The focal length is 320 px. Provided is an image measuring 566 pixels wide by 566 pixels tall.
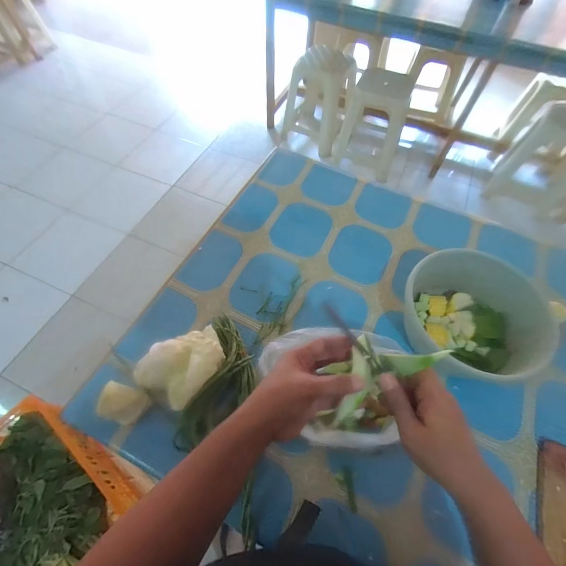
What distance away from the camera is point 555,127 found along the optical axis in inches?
68.04

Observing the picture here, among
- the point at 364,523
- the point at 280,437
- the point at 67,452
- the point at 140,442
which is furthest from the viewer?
the point at 67,452

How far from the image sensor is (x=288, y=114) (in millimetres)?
2022

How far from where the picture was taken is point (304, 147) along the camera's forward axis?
6.996 feet

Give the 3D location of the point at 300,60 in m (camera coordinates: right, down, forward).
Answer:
(0.100, -1.240, 1.762)

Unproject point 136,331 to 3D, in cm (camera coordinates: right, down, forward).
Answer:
(-29.0, 9.6, 62.4)

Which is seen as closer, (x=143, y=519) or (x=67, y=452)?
(x=143, y=519)

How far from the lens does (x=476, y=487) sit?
0.26 metres

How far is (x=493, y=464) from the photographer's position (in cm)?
52.5

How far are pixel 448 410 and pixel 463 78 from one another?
2.46 metres

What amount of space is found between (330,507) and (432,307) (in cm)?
40.6

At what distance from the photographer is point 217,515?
285mm

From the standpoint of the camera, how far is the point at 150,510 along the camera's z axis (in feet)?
0.86

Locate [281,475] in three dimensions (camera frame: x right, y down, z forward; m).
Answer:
(-0.003, 0.308, 0.505)

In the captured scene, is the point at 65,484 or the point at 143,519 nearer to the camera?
the point at 143,519

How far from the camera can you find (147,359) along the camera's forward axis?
53.5 cm

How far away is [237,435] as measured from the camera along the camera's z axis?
0.947 feet

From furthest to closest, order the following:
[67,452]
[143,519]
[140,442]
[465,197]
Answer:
1. [465,197]
2. [67,452]
3. [140,442]
4. [143,519]

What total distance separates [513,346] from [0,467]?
101.0 cm

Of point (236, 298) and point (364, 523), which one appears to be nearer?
point (364, 523)

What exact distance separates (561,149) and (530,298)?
6.248 ft

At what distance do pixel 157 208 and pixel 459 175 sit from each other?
1867 millimetres

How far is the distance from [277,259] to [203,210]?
111.1 cm
